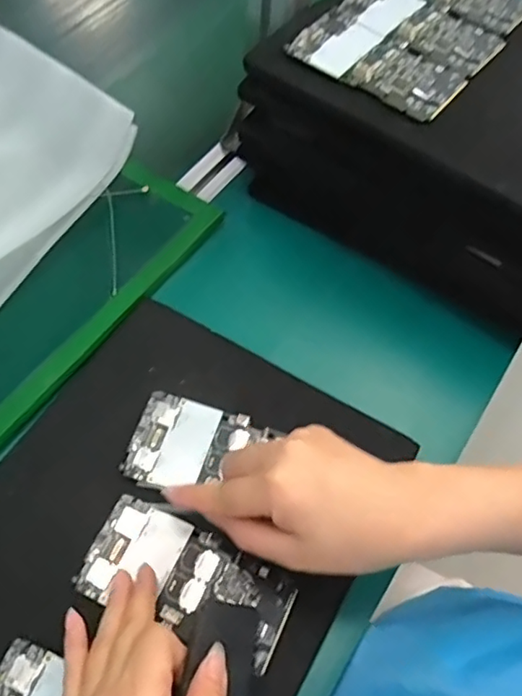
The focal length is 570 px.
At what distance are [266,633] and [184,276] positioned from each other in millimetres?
360

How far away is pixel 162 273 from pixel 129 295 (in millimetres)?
33

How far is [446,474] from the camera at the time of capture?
0.321 meters

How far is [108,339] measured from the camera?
45.7cm

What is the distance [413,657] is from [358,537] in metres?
0.114

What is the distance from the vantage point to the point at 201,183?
59.8 centimetres

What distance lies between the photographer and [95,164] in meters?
0.431

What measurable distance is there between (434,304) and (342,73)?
0.663 feet

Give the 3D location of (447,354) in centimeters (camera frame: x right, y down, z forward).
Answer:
(17.0, 0.7, 53.0)

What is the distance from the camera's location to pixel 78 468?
425mm

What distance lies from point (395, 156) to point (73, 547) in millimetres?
372

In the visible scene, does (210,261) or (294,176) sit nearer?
(294,176)

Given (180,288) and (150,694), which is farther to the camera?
(180,288)

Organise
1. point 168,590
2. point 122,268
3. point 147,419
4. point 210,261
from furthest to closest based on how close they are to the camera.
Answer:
1. point 210,261
2. point 122,268
3. point 147,419
4. point 168,590

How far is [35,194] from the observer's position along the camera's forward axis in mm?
425

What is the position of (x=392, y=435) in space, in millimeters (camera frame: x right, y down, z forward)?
(96, 65, 423)

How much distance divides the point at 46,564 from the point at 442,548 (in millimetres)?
272

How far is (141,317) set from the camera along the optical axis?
0.461m

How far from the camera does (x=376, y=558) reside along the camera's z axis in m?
0.295

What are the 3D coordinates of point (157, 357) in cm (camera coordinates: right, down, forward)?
(-8.1, 0.8, 45.0)

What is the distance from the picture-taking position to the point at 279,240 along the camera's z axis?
55.6 cm

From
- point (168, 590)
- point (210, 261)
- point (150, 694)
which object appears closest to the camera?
point (150, 694)

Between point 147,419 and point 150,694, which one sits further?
point 147,419
